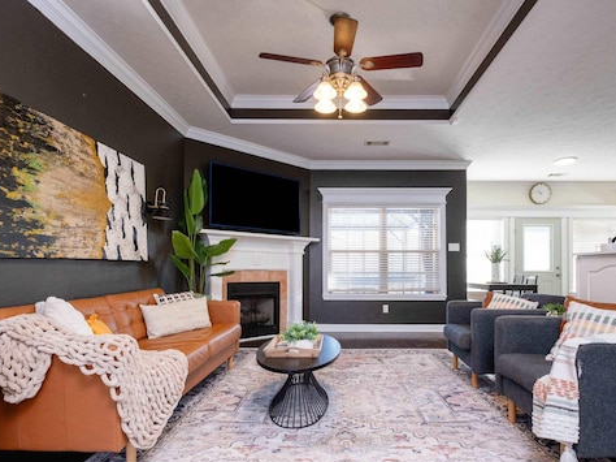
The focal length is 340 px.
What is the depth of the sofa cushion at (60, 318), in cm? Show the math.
Opposite edges: (42, 301), (92, 335)
True size ≈ 33.6 cm
Size in the image = √((92 - 42)² + (335 - 301)²) = 60 px
Distance = focal length · true size / size in the image = 340 · 33.6 / 60 = 190.4 cm
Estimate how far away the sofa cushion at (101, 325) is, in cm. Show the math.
Opposite edges: (91, 314), (110, 334)
True size ≈ 17.6 cm
Size in the image = √((110 - 91)² + (334 - 314)²) = 28 px
Distance = focal length · true size / size in the image = 340 · 17.6 / 28 = 213.7 cm
